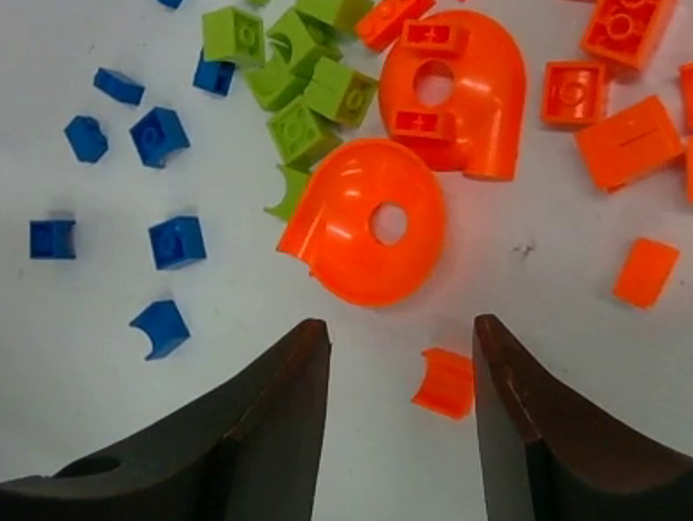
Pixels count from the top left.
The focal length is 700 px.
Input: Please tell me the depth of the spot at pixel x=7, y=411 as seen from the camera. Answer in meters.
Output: 0.317 m
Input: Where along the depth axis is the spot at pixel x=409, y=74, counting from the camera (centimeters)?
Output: 19.6 cm
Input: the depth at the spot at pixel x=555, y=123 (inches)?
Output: 7.3 in
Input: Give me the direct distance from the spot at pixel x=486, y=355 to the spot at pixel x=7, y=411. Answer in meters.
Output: 0.267 m
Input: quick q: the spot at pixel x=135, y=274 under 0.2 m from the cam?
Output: no
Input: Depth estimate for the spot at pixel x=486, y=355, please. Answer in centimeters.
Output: 11.5 cm
